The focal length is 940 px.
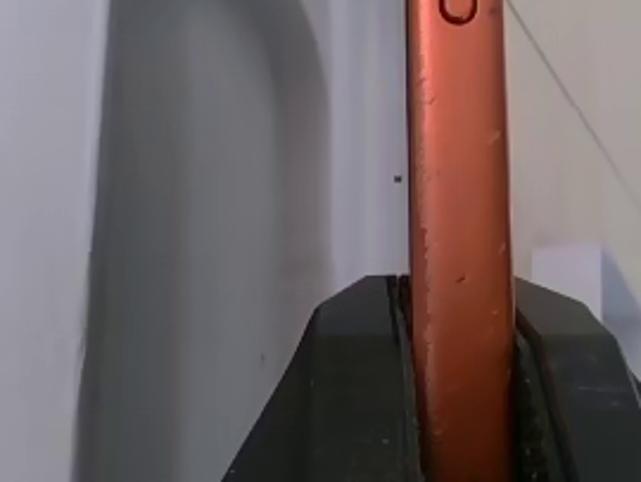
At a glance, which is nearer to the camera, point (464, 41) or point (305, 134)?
point (464, 41)

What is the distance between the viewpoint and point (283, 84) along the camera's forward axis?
0.614ft

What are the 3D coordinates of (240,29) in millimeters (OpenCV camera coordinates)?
(-15, -39, 175)

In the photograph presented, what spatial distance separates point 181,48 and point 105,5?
0.05 m

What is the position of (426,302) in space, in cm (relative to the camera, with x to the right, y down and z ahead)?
(0.9, 0.5, 7.6)

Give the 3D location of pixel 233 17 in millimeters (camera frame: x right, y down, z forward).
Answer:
(-16, -41, 173)

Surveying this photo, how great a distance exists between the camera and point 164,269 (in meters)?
0.15

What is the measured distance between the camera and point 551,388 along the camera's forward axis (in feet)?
0.23

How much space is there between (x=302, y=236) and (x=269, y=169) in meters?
0.02

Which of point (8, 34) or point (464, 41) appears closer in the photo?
point (464, 41)

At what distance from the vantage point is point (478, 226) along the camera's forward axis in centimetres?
7.7

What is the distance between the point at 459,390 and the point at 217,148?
10.0 cm

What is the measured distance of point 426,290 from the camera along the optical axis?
0.08m

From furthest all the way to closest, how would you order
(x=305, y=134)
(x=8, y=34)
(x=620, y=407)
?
(x=305, y=134) → (x=8, y=34) → (x=620, y=407)

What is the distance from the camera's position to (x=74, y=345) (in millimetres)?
104

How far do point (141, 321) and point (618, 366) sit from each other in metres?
0.09

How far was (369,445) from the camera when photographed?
0.215 ft

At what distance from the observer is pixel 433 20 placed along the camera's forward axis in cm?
7.9

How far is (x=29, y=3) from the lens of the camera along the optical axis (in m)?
0.12

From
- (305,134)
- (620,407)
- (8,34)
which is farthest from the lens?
(305,134)

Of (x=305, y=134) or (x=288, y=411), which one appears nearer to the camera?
(x=288, y=411)
